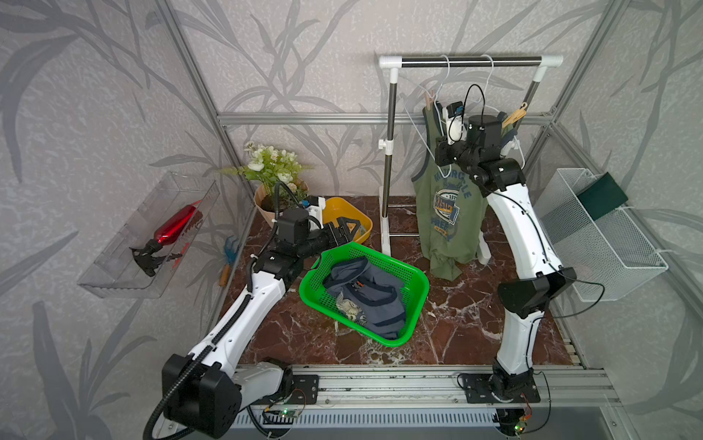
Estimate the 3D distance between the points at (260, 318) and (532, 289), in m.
0.493
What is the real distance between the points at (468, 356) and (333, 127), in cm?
89.5
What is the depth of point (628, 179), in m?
0.711
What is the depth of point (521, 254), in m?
0.510
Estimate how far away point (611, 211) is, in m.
0.699
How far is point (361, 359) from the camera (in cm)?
80.5
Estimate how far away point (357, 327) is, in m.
0.771
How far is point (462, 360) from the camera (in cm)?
80.0
